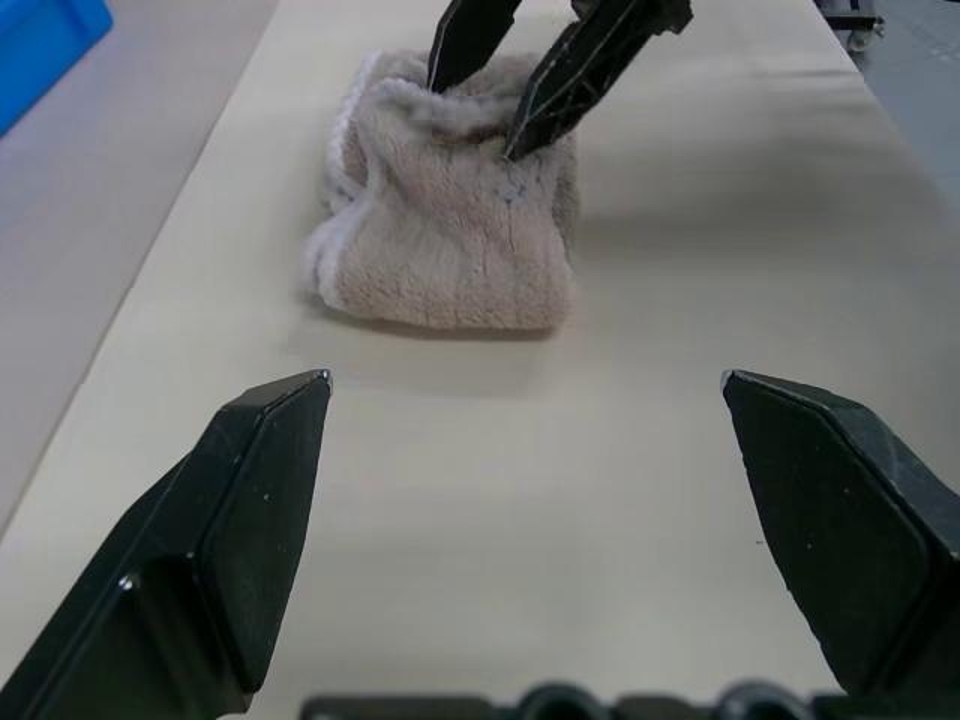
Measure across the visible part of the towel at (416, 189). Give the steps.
Physical span ≈ 12.5 cm
Opposite edges: (324, 187), (576, 193)
Span in pixels = sqrt((576 - 324)^2 + (193 - 187)^2) = 252 px
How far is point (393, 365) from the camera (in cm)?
23.0
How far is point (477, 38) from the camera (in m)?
0.244
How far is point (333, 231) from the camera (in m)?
0.250
